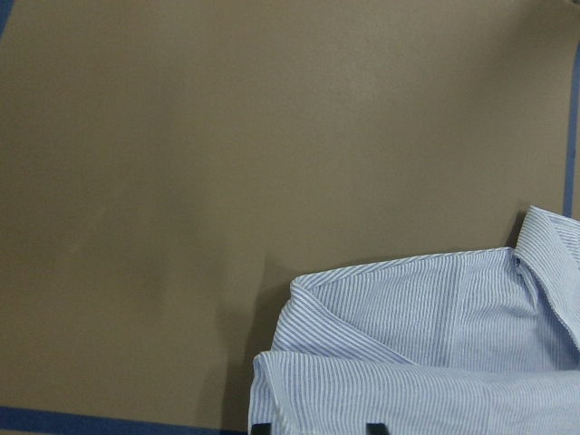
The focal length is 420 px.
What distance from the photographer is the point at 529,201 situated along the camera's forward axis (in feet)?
1.035

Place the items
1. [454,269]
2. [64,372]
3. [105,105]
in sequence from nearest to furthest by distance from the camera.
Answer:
[64,372]
[105,105]
[454,269]

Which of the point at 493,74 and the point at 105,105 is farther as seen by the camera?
the point at 493,74

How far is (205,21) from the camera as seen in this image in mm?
244

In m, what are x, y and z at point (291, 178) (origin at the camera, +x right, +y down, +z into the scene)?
(0.001, -0.025, 0.251)

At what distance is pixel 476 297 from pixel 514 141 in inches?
4.91

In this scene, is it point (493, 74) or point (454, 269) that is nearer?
point (454, 269)

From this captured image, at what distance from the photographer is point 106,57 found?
8.74 inches

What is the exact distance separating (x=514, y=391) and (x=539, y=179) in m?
0.158

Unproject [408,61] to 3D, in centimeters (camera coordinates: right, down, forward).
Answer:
(8.2, -11.0, 29.2)

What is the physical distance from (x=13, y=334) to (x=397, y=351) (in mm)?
205

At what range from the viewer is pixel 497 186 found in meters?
0.306

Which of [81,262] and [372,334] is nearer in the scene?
[81,262]

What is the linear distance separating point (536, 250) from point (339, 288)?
15.2 cm

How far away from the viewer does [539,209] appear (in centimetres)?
30.8

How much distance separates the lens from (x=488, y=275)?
11.38 inches

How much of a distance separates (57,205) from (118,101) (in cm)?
6.2

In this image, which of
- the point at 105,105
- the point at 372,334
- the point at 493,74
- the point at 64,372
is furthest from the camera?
the point at 493,74

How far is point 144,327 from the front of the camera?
0.213 metres

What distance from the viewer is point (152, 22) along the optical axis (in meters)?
0.233

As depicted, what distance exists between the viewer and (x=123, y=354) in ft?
0.684

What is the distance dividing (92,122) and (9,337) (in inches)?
4.34

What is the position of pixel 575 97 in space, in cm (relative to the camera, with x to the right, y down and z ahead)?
(23.7, -10.2, 34.9)
